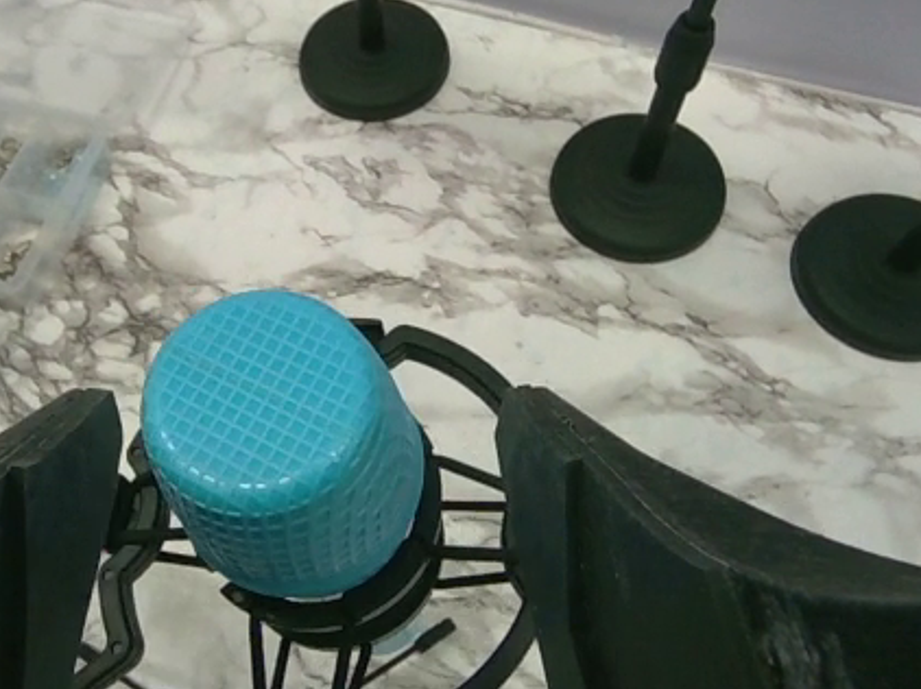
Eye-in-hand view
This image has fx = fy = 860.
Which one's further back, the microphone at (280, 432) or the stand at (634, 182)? the stand
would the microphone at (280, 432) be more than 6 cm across no
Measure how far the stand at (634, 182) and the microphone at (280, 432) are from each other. 47.3 cm
